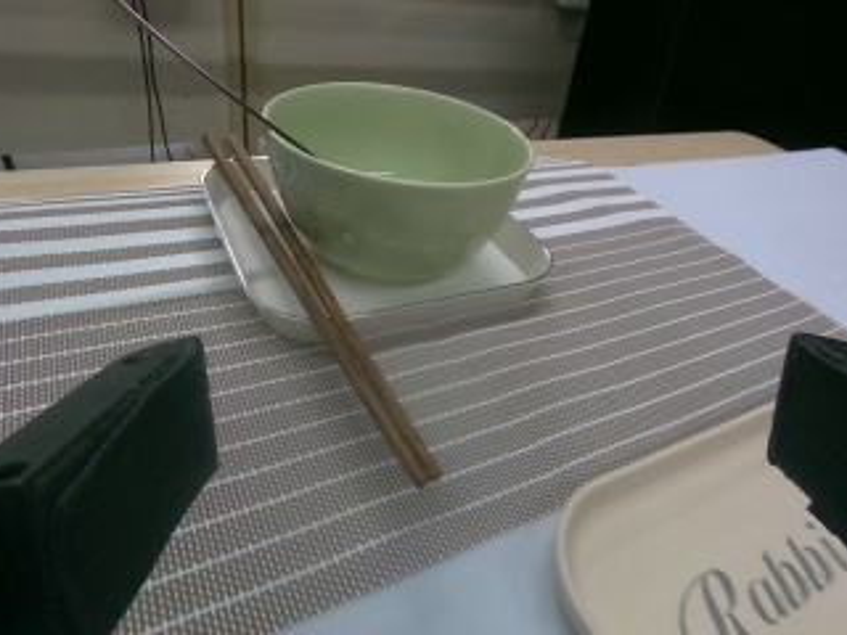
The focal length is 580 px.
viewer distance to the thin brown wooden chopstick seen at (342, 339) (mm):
220
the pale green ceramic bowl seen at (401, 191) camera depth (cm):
21.7
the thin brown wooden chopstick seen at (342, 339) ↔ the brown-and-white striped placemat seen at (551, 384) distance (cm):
9.0
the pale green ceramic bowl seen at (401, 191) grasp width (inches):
4.1
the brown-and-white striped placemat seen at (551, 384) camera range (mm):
242
